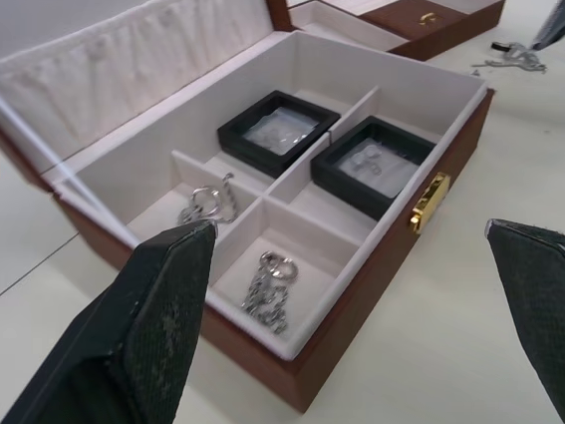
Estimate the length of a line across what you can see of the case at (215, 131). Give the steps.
True span ≈ 23.3 cm
Edge pixels: (68, 36), (406, 255)
Apparent span = √((406 - 68)² + (255 - 36)²) = 403 px
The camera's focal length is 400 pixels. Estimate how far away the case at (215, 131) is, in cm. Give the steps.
Depth = focal length × true span / apparent span = 400 × 23.3 / 403 = 23.1 cm
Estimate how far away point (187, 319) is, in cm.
7.9
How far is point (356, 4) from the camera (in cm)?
44.8
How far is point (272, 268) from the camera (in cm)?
23.2
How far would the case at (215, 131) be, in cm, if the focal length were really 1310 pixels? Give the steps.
Depth = focal length × true span / apparent span = 1310 × 23.3 / 403 = 75.7 cm
